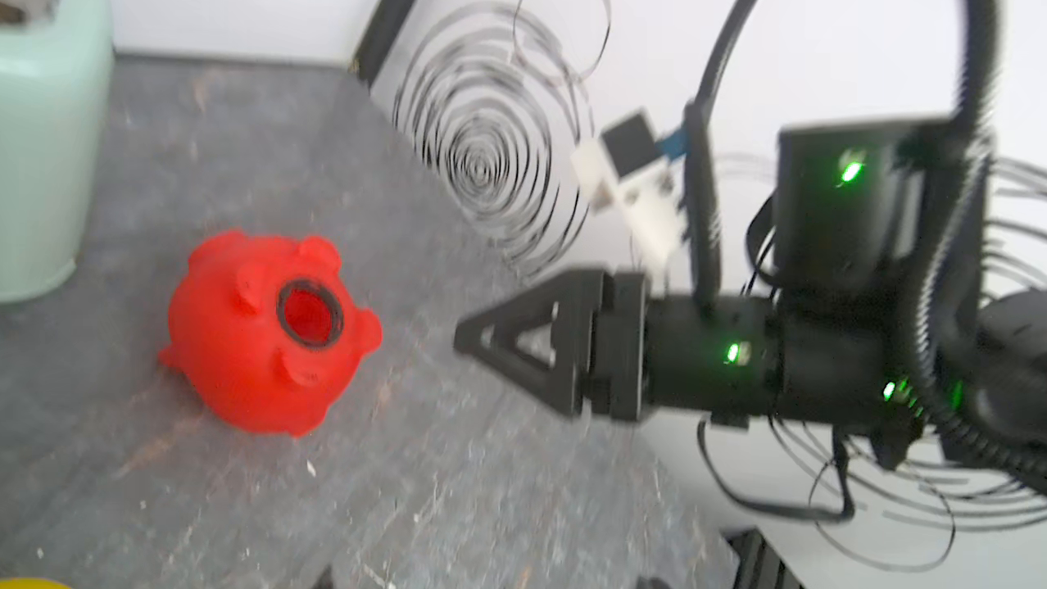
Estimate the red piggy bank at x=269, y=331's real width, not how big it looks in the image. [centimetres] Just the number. 11.1
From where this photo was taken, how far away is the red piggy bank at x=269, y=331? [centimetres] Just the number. 30.3
